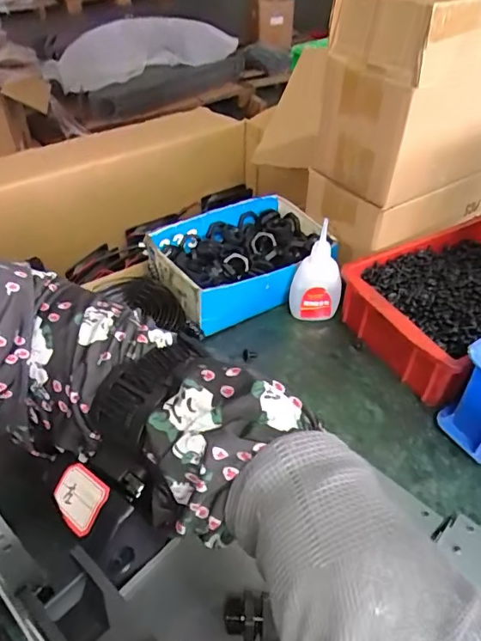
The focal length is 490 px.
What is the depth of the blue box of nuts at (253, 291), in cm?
47.5
